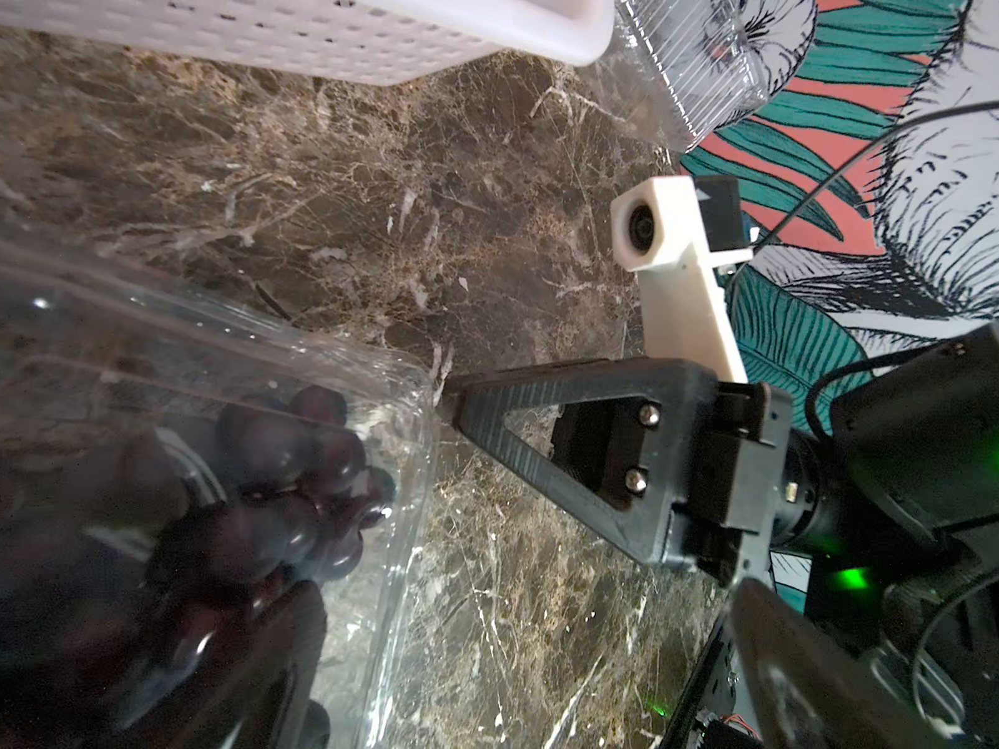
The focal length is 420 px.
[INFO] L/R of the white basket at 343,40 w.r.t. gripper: left
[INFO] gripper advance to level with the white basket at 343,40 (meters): 0.110
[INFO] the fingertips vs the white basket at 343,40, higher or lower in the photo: lower
